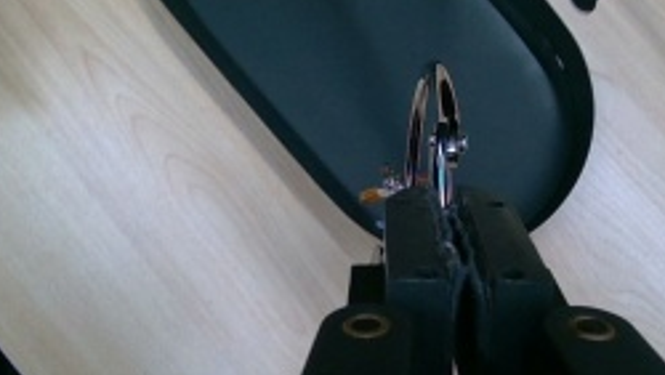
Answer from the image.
Q1. Could you estimate how far the spot at pixel <30, 75> is from the camera? In cm, please. Number only.
A1. 35.0

Q2. How far off is the spot at pixel <642, 246> from whoever took this picture? In cm, please. Number only.
A2. 31.4

Q3. How much distance separates the camera from the spot at pixel <139, 3>? In cm, please. Number only.
A3. 34.9

Q4. Checking: how far is the spot at pixel <150, 158> from my camera right now? In cm, please. Number only.
A4. 34.1

Q5. How long would a straight line from the spot at pixel <317, 3> to the spot at pixel <139, 3> be? In cm, please. Number only.
A5. 10.2

Q6. Is the spot at pixel <317, 3> less than 20 centimetres out from the lens?
A6. no

Q7. Tell me the distance from the camera to the spot at pixel <583, 243>. In cm, please. Number only.
A7. 31.7

